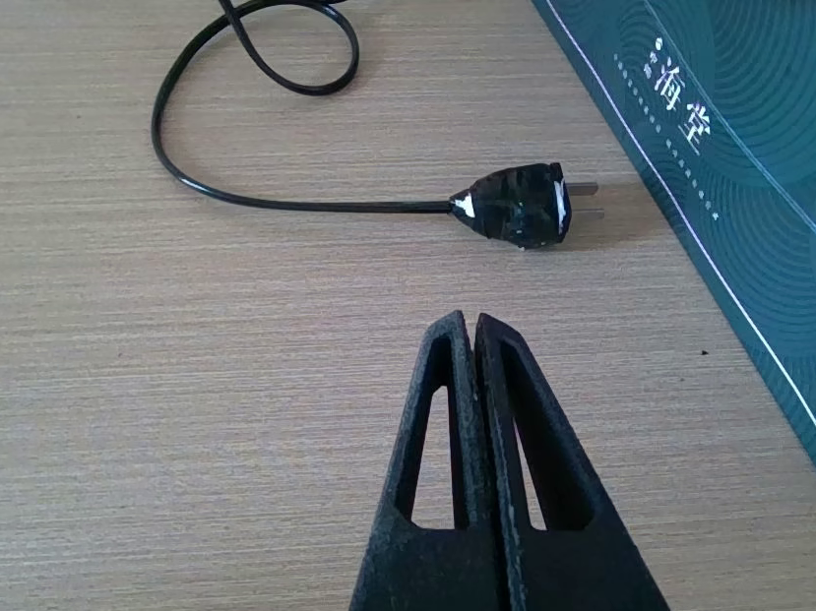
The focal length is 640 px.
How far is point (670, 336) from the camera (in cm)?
23.6
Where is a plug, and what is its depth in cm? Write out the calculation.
Position in the image: (514, 208)
Opposite edges: (518, 167), (533, 247)
Size in pixels = sqrt((533 - 518)^2 + (247 - 167)^2) = 81 px
Actual size ≈ 2.9 cm
Distance = focal length * actual size / size in pixels = 640 * 2.9 / 81 = 22.9 cm
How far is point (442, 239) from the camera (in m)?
0.25
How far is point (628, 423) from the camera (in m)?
0.22
